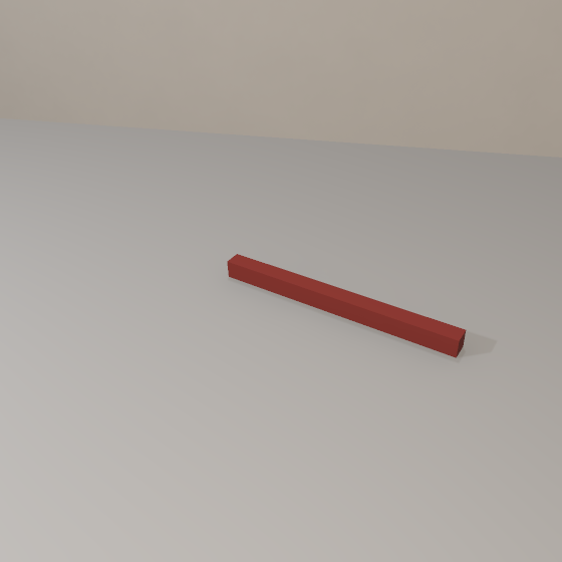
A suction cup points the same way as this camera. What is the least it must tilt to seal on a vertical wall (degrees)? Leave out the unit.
35
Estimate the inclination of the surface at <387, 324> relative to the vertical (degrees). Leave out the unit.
0
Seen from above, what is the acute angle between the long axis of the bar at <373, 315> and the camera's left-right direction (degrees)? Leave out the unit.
33
